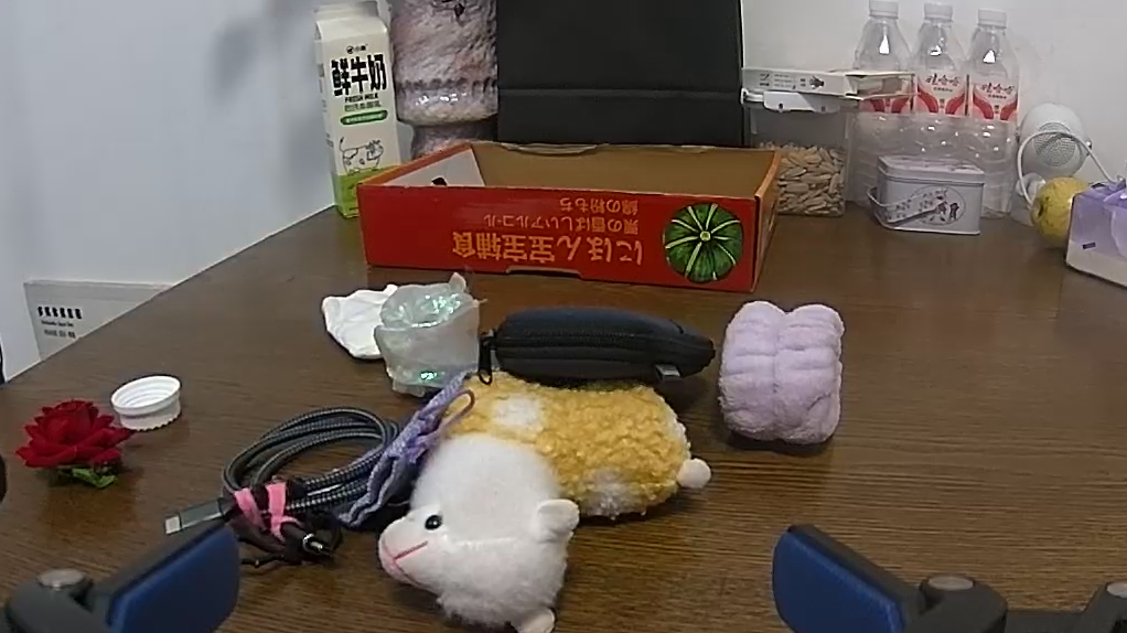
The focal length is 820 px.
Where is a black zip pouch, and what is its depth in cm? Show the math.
Pixel: (596, 343)
Edge pixels: (596, 384), (597, 308)
Apparent size = sqrt((597 - 596)**2 + (384 - 308)**2) = 76 px
Actual size ~ 3.1 cm
Distance = focal length * actual size / apparent size = 820 * 3.1 / 76 = 33.4 cm
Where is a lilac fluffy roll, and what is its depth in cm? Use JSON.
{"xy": [783, 369], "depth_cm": 35.6}
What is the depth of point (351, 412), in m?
0.399
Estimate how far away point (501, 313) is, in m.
0.569
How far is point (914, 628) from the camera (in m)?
0.076
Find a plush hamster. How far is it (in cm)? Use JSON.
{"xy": [538, 489], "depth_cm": 27.8}
